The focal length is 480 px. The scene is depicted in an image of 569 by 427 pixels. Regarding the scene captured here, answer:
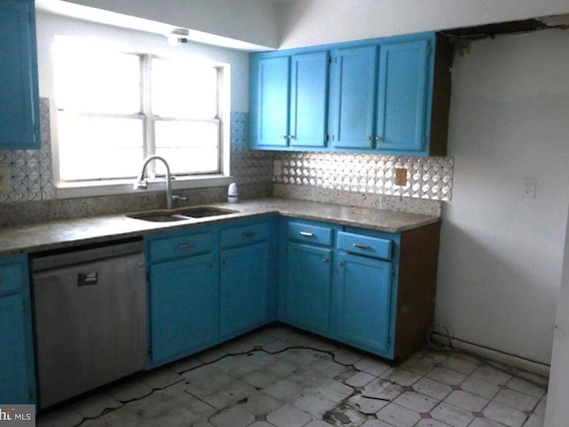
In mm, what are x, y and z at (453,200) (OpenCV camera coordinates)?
(1196, -89, 3395)

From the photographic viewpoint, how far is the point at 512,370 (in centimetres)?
317

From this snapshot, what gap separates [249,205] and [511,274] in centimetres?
197

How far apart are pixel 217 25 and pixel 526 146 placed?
227 cm

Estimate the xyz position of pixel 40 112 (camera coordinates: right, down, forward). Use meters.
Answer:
(-1.47, -0.61, 2.90)

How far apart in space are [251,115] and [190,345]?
204cm

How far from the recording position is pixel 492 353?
10.9 ft

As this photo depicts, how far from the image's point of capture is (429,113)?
10.4 ft

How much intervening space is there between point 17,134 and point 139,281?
1.02 metres

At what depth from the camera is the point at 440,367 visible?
3.18 meters

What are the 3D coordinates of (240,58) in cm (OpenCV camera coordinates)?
(-37, -132, 411)

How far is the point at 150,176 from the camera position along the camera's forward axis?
3608mm

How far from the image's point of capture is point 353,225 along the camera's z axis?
10.6 feet

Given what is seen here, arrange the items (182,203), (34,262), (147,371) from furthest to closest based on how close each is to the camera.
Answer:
(182,203) > (147,371) > (34,262)

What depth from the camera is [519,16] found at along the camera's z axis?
2.75 m

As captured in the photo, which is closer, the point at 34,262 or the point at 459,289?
the point at 34,262

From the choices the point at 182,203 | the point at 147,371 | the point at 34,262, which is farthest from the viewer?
the point at 182,203

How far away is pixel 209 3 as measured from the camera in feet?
11.2

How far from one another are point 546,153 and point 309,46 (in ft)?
6.15

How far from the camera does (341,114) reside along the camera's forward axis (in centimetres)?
359

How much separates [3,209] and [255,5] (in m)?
2.33

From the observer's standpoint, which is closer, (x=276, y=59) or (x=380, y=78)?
(x=380, y=78)

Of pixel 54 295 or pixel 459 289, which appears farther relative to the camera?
pixel 459 289
